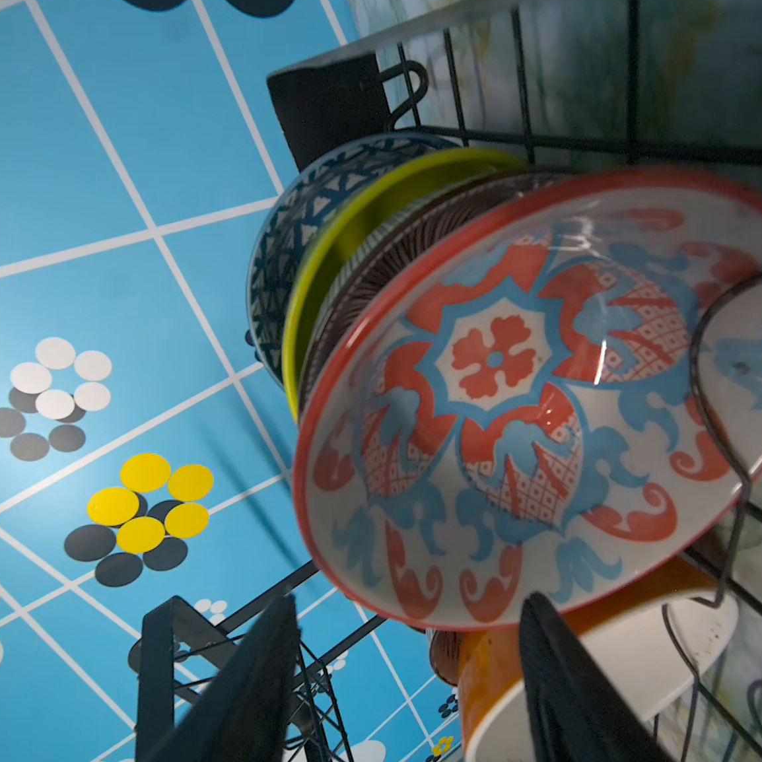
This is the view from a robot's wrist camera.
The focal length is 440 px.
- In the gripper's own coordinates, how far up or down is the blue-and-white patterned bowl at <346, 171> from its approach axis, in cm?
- 7.8 centimeters up.
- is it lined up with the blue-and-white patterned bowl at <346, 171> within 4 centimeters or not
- No.
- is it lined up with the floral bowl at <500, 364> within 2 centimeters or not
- No.
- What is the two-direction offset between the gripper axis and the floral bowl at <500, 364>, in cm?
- 3.2 centimeters right, 2.6 centimeters up.
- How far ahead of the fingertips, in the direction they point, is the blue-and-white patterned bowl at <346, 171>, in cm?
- 8.4 centimeters.
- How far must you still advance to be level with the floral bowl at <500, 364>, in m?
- 0.064 meters.
